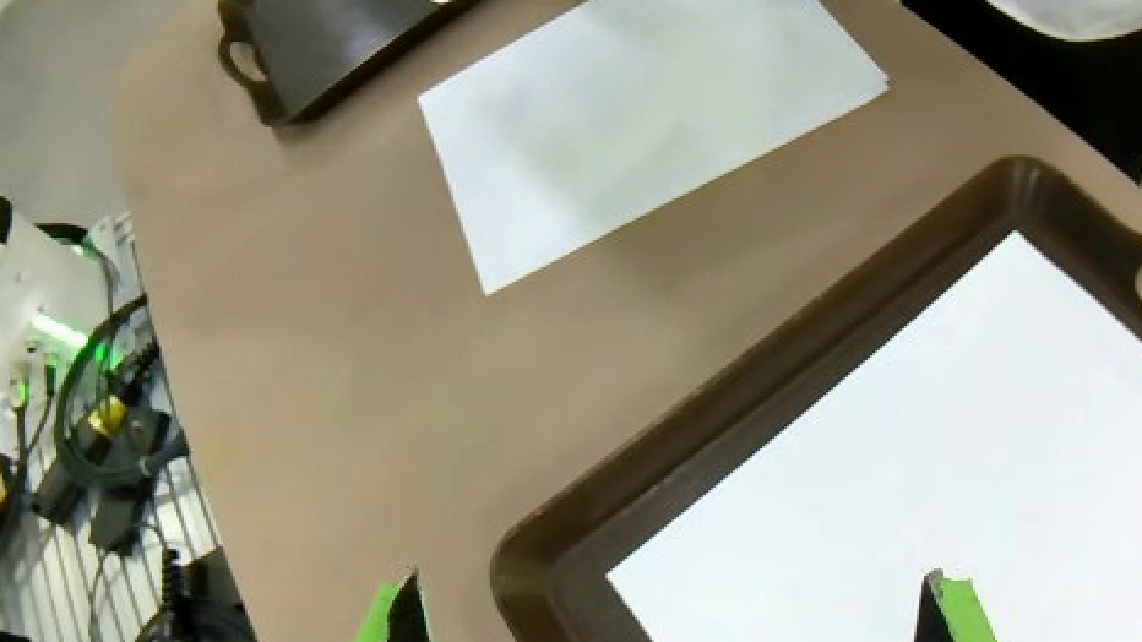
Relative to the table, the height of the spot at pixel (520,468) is 0 cm.
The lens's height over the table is 45 cm.
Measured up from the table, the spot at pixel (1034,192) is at 2 cm.
